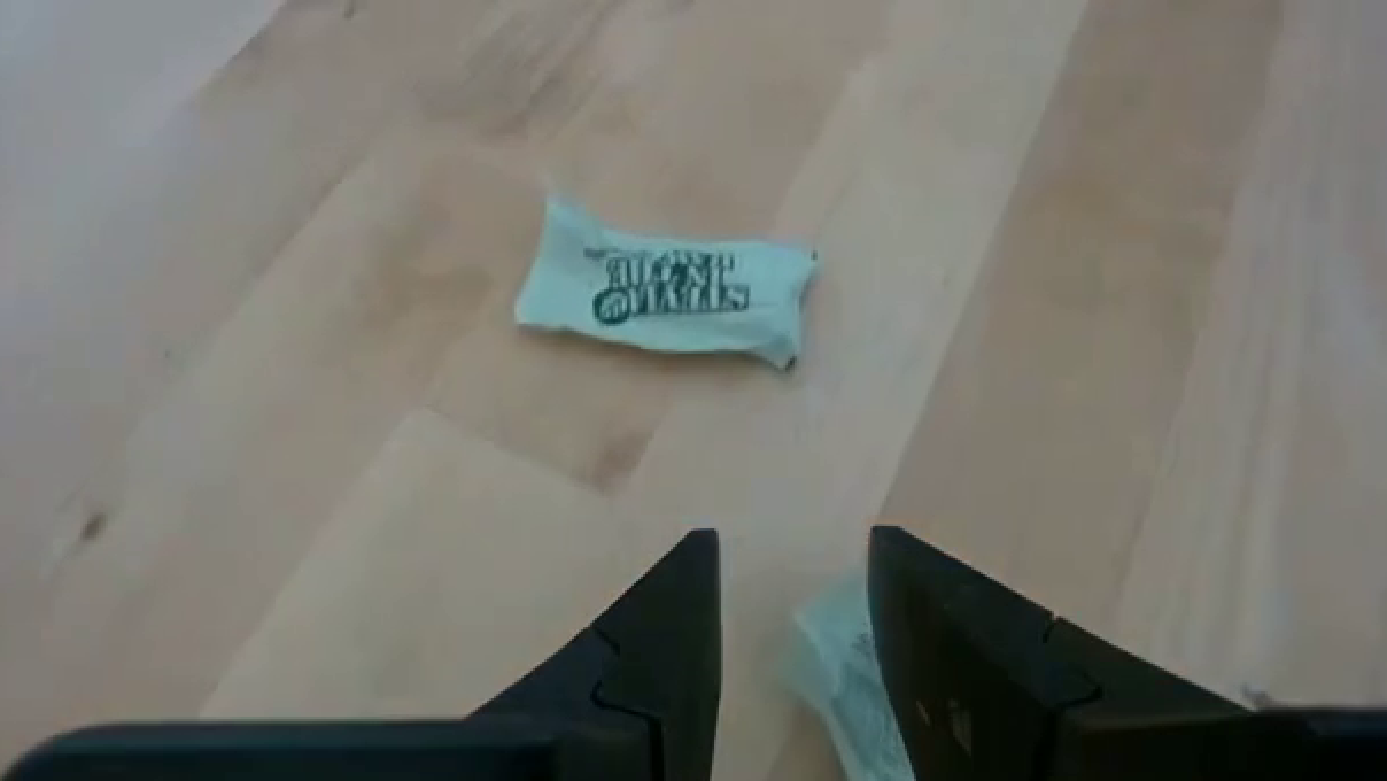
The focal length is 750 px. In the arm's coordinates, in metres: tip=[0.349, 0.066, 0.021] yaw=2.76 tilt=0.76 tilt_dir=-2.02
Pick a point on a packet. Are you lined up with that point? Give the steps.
Packet: at (834, 676)
Going straight down, the gripper lands at: (767, 587)
Offset right in the picture ≈ 0.011 m
Offset up in the picture ≈ -0.016 m
Picture right, in the arm's axes = (cos(yaw), sin(yaw)) = (cos(2.76), sin(2.76)) = (-0.928, 0.372)
Picture up, in the arm's axes = (-sin(yaw), cos(yaw)) = (-0.372, -0.928)
Move = offset right * picture right + offset up * picture up = 0.011 * (-0.928, 0.372) + (-0.016) * (-0.372, -0.928) = (-0.004, 0.019) m
New position = tip + move = (0.349, 0.066) + (-0.004, 0.019) = (0.345, 0.085) m
Distance to move = sqrt((-0.004)^2 + 0.019^2) = 0.019 m
Lined up (within 0.02 m)? 0.019 < 0.02, so yes
